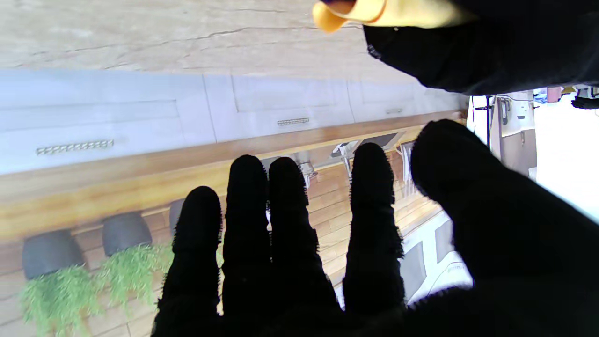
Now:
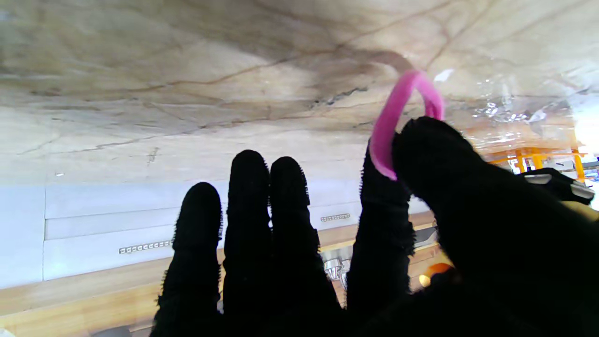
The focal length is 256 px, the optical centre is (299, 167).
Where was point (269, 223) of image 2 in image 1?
moved
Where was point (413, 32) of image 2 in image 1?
out of view
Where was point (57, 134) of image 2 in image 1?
out of view
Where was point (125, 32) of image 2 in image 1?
out of view
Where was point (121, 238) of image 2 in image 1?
[37, 137]
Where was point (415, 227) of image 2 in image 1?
[375, 134]
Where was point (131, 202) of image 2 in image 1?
[39, 94]
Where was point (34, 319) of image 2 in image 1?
out of view
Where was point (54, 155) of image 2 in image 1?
out of view
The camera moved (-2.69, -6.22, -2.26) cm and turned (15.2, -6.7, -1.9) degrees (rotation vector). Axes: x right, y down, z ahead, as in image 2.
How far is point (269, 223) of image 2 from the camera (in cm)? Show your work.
In image 1: it moved, so can't triangulate
Depth by eye ≈ 11.3 cm
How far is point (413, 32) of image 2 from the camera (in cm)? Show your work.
In image 1: out of view, so can't triangulate
Depth by eye ≈ 8.2 cm
